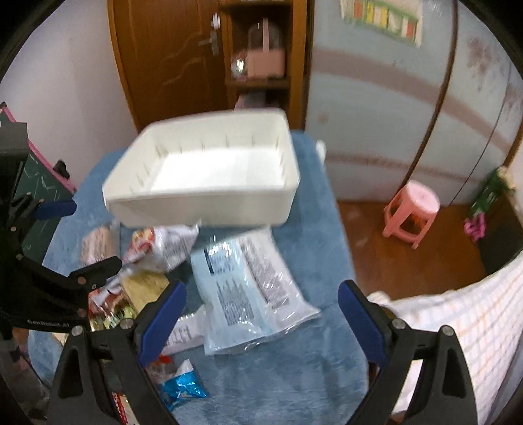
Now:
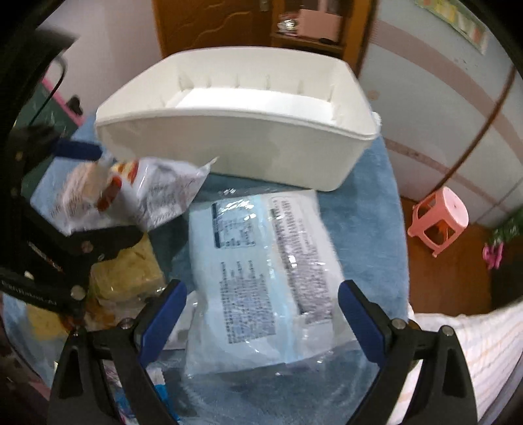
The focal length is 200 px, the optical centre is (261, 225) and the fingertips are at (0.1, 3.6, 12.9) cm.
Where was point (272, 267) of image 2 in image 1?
[246, 280]
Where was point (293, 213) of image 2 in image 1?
[255, 246]
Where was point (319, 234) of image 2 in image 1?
[273, 255]
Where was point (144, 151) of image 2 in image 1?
[150, 218]
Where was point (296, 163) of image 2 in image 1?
[252, 213]
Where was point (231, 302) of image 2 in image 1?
[225, 302]
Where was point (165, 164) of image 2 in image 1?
[171, 230]
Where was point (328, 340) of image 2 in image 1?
[289, 317]
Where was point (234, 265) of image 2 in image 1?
[224, 282]
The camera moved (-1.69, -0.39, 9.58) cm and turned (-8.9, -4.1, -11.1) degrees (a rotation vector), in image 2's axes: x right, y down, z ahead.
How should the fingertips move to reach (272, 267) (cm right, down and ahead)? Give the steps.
In image 1: (246, 280)
Lens distortion: small
With the camera's turn undone = (246, 280) rotated by (8.9, 4.1, 11.1) degrees = (253, 245)
Parallax in y = 245 - 267 = -22 px
Pixels from centre = 245 - 225 = 20 px
Depth = (focal length × move down - pixels from centre × move ahead) / parallax = (200 × (-0.39) - 20 × 9.58) / (-22) = (-78 - 191.6) / (-22) = -269.6 / (-22) = 12.3 cm
Right of the camera = (x - centre x) × depth / focal length = (272 - 261) × 12.3 / 200 = 0.7 cm
Down from the camera = (y - centre y) × depth / focal length = (267 - 225) × 12.3 / 200 = 2.6 cm
Offset = (right, down, depth) - fingertips = (0.7, 2.6, 12.3) - (0.1, 3.6, 12.9) = (0.6, -1.0, -0.6) cm
Would closing now pinch that exact spot? maybe
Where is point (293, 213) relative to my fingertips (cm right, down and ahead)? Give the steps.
In image 1: (255, 246)
Lens distortion: small
With the camera's turn undone = (255, 246) rotated by (8.9, 4.1, 11.1) degrees = (268, 215)
Parallax in x = 268 - 293 = -25 px
Pixels from centre = 268 - 261 = 7 px
Depth = (focal length × move right - pixels from centre × move ahead) / parallax = (200 × (-1.69) - 7 × 9.58) / (-25) = (-338 - 67.06) / (-25) = -405.06 / (-25) = 16.2 cm
Right of the camera = (x - centre x) × depth / focal length = (293 - 261) × 16.2 / 200 = 2.6 cm
Down from the camera = (y - centre y) × depth / focal length = (213 - 225) × 16.2 / 200 = -1.0 cm
Offset = (right, down, depth) - fingertips = (2.6, -1.0, 16.2) - (0.1, 3.6, 12.9) = (2.5, -4.6, 3.3) cm
Would closing now pinch that exact spot? no
